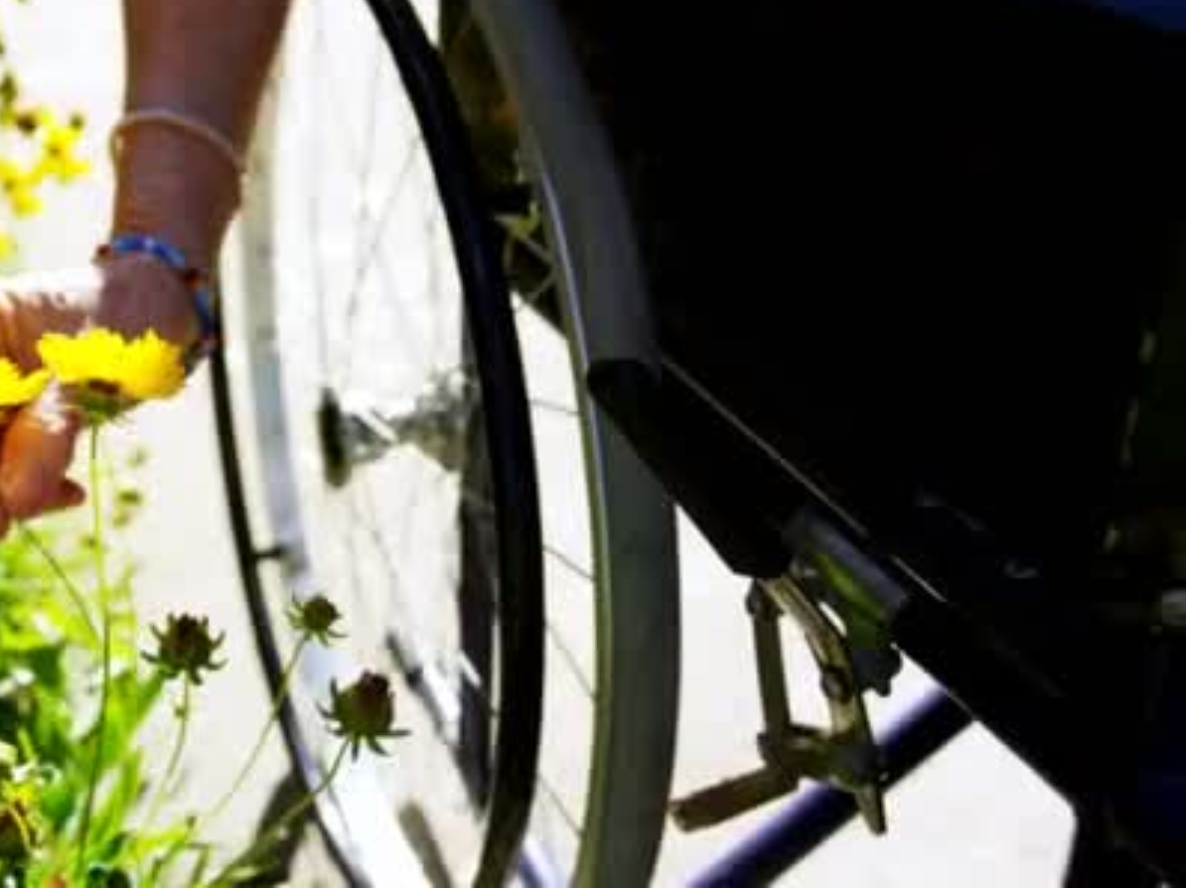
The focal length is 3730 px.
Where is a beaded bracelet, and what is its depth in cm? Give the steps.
Position in the image: (186, 278)
Edge pixels: (132, 233), (216, 347)
Span in the image = sqrt((216 - 132)**2 + (347 - 233)**2) = 142 px
Actual span ~ 6.0 cm
Depth = focal length * actual span / span in the image = 3730 * 6.0 / 142 = 157.6 cm
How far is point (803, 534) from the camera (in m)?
1.420
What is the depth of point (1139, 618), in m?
1.328
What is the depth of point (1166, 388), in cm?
127.9
